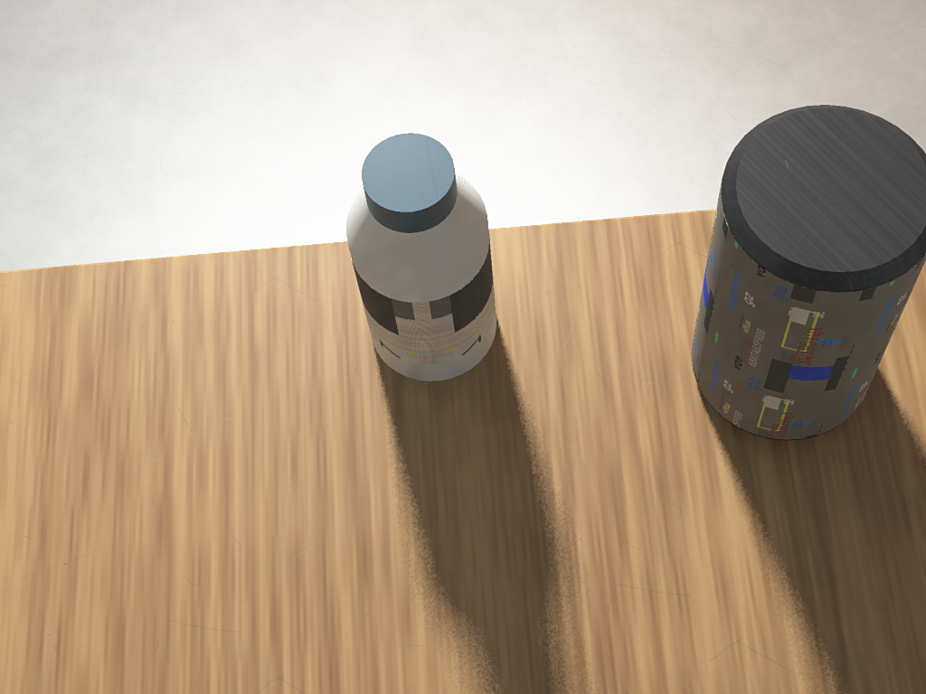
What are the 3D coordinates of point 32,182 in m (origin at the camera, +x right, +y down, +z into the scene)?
(-0.498, -0.191, 1.714)

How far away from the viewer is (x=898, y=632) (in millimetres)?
507

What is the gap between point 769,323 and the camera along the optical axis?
1.519 feet

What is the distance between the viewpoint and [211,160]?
5.618 feet

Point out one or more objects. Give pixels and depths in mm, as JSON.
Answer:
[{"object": "can", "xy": [807, 268], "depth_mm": 433}]

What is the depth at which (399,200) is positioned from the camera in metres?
0.469

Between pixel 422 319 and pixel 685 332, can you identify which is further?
pixel 685 332

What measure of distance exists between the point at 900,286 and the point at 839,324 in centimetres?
2.2

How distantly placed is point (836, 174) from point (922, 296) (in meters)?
0.136

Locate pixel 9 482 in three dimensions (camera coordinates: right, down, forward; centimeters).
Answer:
(-16.8, 5.1, 55.1)

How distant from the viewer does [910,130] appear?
167.4 centimetres

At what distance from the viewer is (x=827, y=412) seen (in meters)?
0.517

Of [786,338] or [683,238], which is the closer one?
[786,338]

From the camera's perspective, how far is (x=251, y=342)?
22.47 inches

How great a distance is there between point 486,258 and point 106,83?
136.3 cm

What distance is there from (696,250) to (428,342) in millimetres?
119

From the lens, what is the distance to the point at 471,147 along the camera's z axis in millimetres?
1699

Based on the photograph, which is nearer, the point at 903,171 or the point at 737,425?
the point at 903,171
